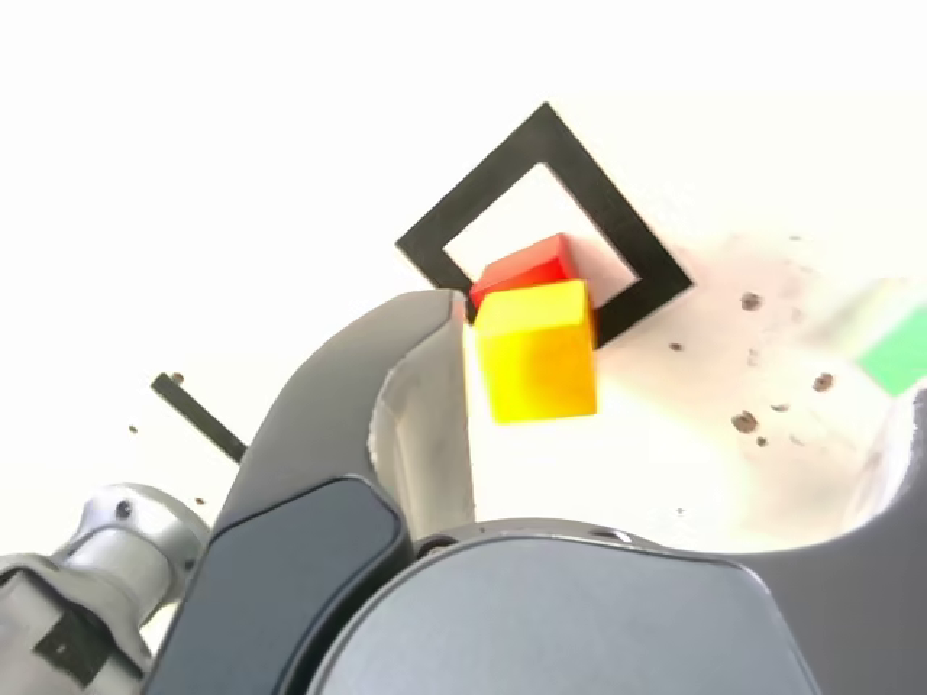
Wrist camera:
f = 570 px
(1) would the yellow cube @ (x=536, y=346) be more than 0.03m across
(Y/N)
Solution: Y
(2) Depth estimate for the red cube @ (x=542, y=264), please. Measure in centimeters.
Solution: 22.8cm
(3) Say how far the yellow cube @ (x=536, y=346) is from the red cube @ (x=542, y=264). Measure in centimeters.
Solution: 4.4cm
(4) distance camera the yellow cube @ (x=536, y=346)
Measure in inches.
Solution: 7.9in
